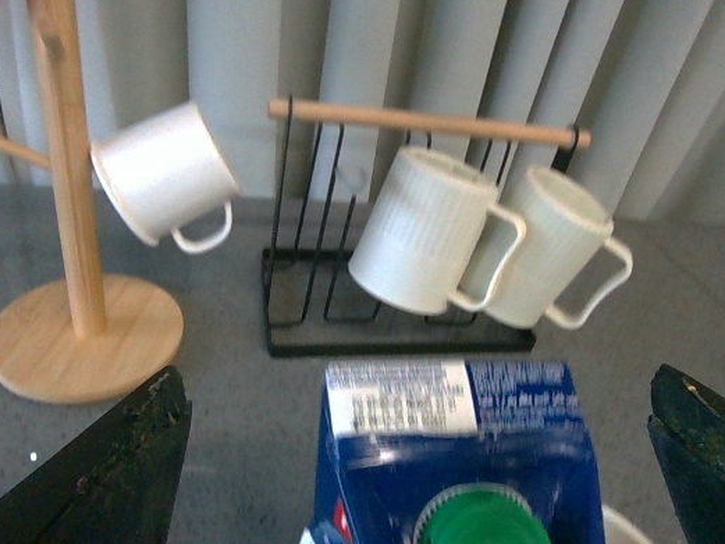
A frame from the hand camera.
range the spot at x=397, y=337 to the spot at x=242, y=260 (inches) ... 7
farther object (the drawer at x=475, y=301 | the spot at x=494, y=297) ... not in view
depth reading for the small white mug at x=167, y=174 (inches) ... 13
